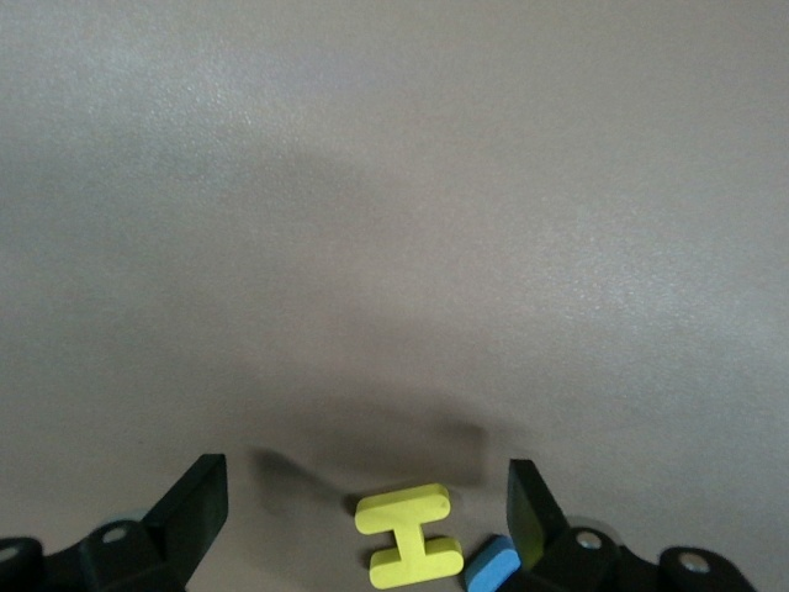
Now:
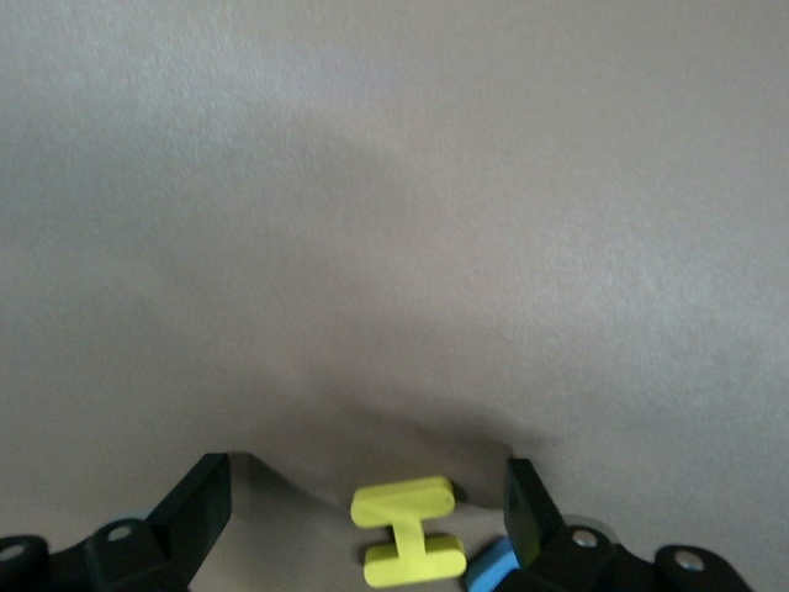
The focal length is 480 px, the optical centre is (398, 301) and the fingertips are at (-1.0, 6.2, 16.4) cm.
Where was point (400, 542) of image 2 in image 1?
[401, 545]
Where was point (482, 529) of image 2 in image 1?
[478, 527]
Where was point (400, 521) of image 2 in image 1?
[401, 526]
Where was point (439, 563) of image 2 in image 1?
[438, 563]
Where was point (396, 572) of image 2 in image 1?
[399, 574]
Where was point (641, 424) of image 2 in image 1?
[619, 426]
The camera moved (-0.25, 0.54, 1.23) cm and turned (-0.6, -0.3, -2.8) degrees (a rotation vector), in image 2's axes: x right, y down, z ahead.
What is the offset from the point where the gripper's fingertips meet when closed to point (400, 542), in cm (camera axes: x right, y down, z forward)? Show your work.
In image 1: (401, 545)
Lens distortion: small
Without the rotation = (401, 545) rotated by (0.6, 0.3, 2.8) degrees = (392, 539)
Disparity in x = 392 − 400 = -8 px, too small to triangulate
Estimated depth ≈ 14.4 cm
Right of the camera = (x − centre x) × depth ÷ focal length = (400 − 398) × 14.4 ÷ 480 = 0.1 cm
Down from the camera = (y − centre y) × depth ÷ focal length = (542 − 301) × 14.4 ÷ 480 = 7.2 cm
From the fingertips = (right, down, depth) − fingertips = (0.1, 7.2, 14.4) − (-1.0, 6.2, 16.4) = (1.1, 1.0, -2.0) cm
Between the fingers? yes
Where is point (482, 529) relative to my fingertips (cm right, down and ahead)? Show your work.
In image 1: (478, 527)
Lens distortion: small
Without the rotation = (478, 527) rotated by (0.6, 0.3, 2.8) degrees = (469, 525)
Disparity in x = 469 − 482 = -13 px
Pixels from centre = 469 − 398 = 71 px
Depth = (focal length × move right − pixels from centre × move ahead) ÷ disparity = (480 × (-0.25) − 71 × 1.23) ÷ (-13) = (-120 − 87.33) ÷ (-13) = -207.33 ÷ (-13) = 15.9 cm
Right of the camera = (x − centre x) × depth ÷ focal length = (482 − 398) × 15.9 ÷ 480 = 2.8 cm
Down from the camera = (y − centre y) × depth ÷ focal length = (529 − 301) × 15.9 ÷ 480 = 7.6 cm
From the fingertips = (right, down, depth) − fingertips = (2.8, 7.6, 15.9) − (-1.0, 6.2, 16.4) = (3.8, 1.4, -0.5) cm
Between the fingers? maybe
